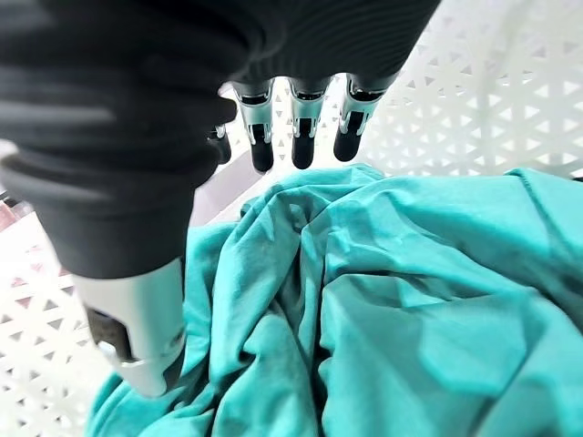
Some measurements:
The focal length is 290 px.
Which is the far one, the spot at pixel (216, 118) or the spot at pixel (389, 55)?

The spot at pixel (389, 55), by depth.

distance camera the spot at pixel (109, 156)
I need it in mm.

Its depth is about 49 mm.

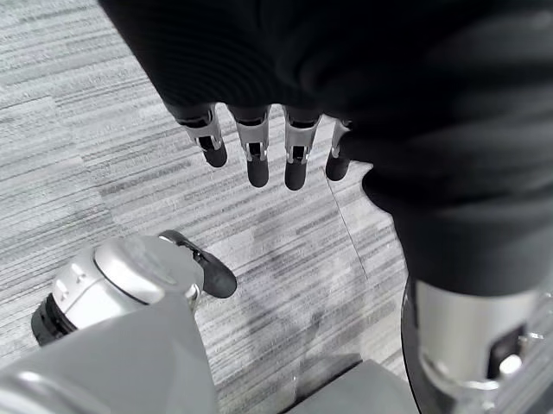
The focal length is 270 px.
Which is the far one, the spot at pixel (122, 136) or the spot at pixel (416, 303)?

The spot at pixel (122, 136), by depth.

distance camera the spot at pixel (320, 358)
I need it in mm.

Its depth is about 558 mm.

